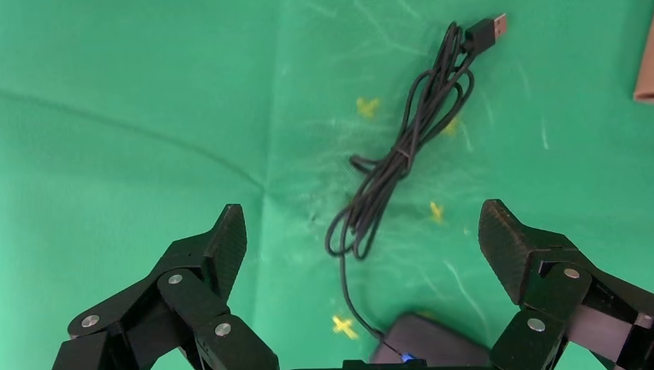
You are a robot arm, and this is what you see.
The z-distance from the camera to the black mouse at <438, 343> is ten inches.
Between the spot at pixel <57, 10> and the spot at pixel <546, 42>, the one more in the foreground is the spot at pixel <57, 10>.
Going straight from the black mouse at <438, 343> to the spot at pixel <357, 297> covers three inches.
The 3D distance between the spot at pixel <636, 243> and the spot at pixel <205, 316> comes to thirteen inches.
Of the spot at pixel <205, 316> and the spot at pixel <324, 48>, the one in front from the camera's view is the spot at pixel <205, 316>.
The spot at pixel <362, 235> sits nine inches from the camera.
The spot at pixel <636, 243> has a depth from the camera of eleven inches.
